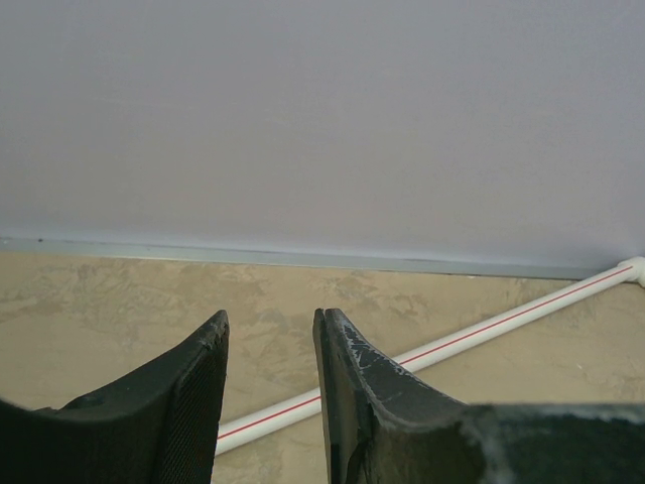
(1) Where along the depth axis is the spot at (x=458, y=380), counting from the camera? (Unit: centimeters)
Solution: 54.9 cm
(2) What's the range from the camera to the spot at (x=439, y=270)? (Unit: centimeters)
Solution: 65.9 cm
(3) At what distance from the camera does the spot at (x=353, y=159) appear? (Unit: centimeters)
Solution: 50.6 cm
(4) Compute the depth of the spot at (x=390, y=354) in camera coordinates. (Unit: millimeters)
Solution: 551 mm
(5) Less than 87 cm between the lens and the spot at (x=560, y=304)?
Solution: yes
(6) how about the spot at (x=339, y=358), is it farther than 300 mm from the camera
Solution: no
